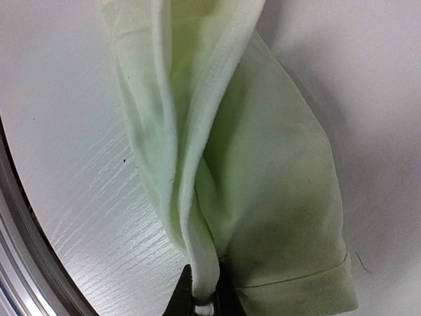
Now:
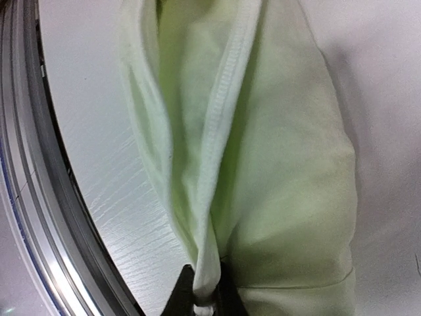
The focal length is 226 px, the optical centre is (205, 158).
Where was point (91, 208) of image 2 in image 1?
[51, 241]
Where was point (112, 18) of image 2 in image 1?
[52, 58]
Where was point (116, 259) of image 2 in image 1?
[80, 286]
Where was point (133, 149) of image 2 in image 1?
[79, 183]
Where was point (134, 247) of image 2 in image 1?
[95, 273]
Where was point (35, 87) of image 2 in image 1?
out of view
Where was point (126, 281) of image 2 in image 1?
[94, 306]
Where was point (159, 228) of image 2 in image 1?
[112, 253]
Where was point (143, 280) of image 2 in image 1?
[108, 303]
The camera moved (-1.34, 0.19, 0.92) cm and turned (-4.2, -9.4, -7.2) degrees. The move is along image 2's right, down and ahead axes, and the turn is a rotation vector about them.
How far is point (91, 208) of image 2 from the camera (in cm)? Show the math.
Same point in image 1: (51, 241)
Lens distortion: too large to triangulate
Depth by eye ≈ 12.4 cm
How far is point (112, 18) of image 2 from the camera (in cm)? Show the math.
Same point in image 1: (52, 58)
Lens distortion: too large to triangulate
Depth by eye ≈ 11.5 cm
